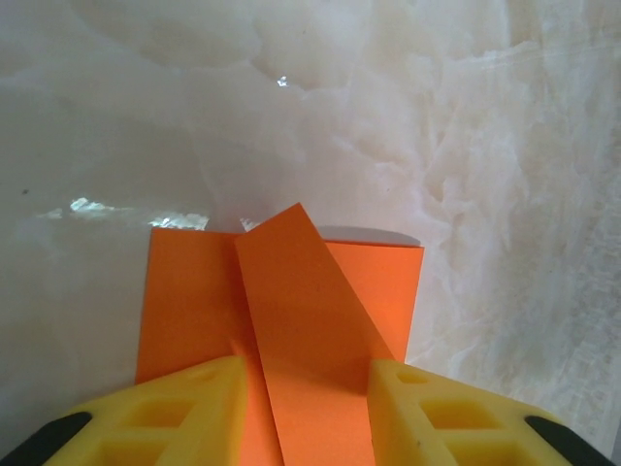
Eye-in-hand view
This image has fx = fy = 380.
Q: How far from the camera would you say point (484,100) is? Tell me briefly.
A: In camera coordinates, point (484,100) has a depth of 14.7 cm.
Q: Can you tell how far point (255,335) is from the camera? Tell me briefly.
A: Seen from the camera, point (255,335) lies at a depth of 9.1 cm.
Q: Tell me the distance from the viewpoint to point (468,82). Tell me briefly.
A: The z-distance from the camera to point (468,82) is 13.7 cm.
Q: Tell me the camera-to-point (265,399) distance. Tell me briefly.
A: In camera coordinates, point (265,399) has a depth of 10.2 cm.
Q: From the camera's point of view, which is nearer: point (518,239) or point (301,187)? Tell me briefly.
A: Weighing point (518,239) against point (301,187) for camera distance, the nearer is point (301,187).
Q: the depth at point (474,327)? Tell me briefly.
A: Point (474,327) lies at roughly 17.5 cm from the camera.
